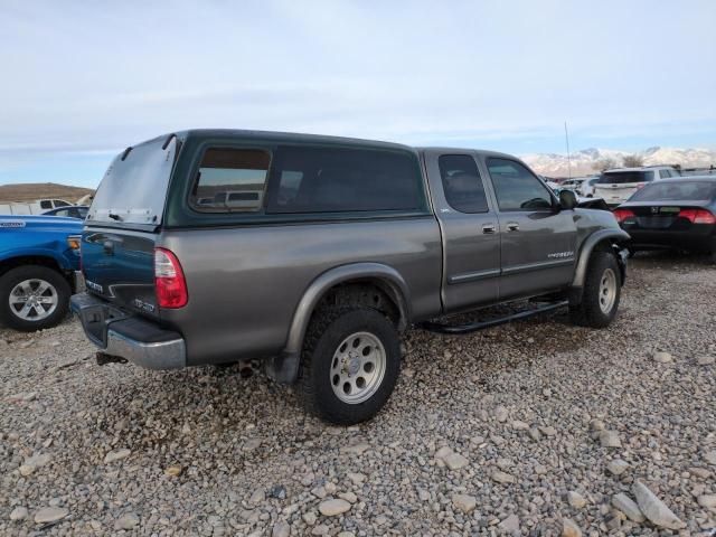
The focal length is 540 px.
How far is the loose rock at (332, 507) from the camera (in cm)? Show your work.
Opposite edges: (318, 509), (350, 504)
True size ~ 16.5 cm
Size in pixels = sqrt((350 - 318)**2 + (509 - 504)**2) = 32 px
Depth = focal length * true size / size in pixels = 540 * 16.5 / 32 = 278.4 cm
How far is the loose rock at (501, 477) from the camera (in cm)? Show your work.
Opposite edges: (491, 474), (514, 481)
True size ~ 13.2 cm
Size in pixels = sqrt((514 - 491)**2 + (481 - 474)**2) = 24 px
Depth = focal length * true size / size in pixels = 540 * 13.2 / 24 = 297.0 cm
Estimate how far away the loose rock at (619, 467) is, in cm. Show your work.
Opposite edges: (606, 466), (628, 466)
True size ~ 11.8 cm
Size in pixels = 628 - 606 = 22 px
Depth = focal length * true size / size in pixels = 540 * 11.8 / 22 = 289.6 cm
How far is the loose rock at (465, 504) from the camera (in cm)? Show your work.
Opposite edges: (452, 502), (476, 502)
True size ~ 12.2 cm
Size in pixels = 476 - 452 = 24 px
Depth = focal length * true size / size in pixels = 540 * 12.2 / 24 = 274.5 cm
